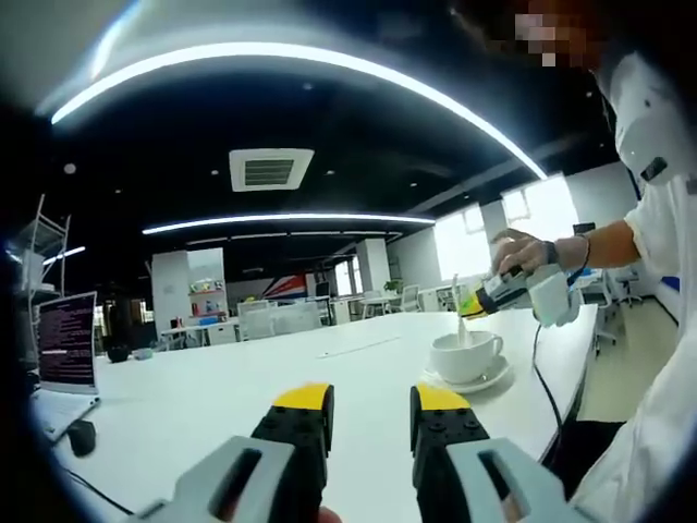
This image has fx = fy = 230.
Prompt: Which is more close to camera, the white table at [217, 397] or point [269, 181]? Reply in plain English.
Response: I'd say the white table at [217, 397].

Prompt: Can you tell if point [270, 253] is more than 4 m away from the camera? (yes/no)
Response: yes

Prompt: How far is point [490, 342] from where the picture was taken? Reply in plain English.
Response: That's 0.30 m.

